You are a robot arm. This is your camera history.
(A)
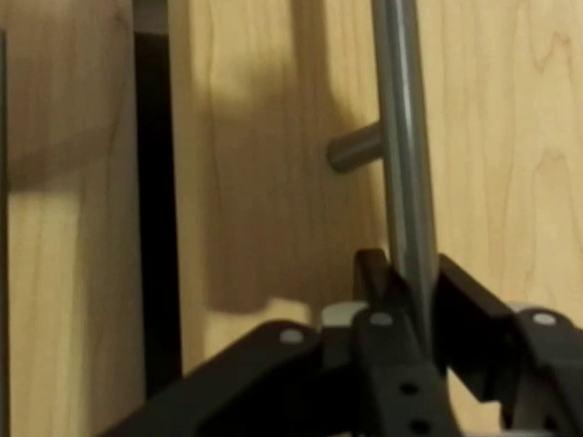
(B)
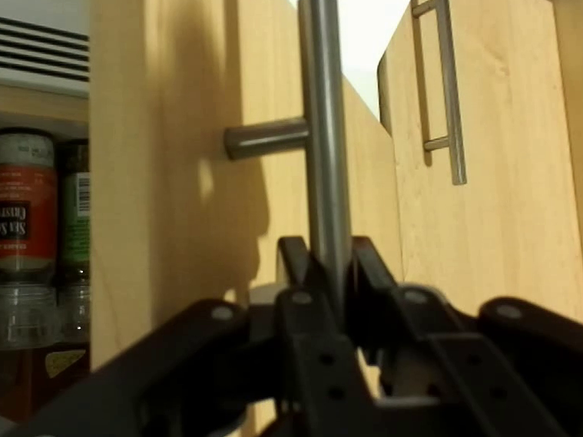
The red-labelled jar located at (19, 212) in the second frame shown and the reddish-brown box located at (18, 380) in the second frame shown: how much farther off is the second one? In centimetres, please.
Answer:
9.0 cm.
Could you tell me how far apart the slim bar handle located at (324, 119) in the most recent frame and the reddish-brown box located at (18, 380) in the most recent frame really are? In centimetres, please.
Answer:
37.4 cm.
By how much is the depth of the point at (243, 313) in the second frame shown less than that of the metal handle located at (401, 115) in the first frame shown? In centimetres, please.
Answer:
3.3 cm.
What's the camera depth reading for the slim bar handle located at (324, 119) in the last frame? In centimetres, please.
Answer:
15.6 cm.
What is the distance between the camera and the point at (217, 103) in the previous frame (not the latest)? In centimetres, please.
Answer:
17.4 cm.
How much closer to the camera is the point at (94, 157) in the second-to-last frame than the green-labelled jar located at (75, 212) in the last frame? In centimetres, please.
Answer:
15.2 cm.
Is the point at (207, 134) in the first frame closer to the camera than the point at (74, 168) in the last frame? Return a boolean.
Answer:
True
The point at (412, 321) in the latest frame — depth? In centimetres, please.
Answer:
12.4 cm.
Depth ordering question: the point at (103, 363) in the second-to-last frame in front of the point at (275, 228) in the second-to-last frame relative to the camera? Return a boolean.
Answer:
False
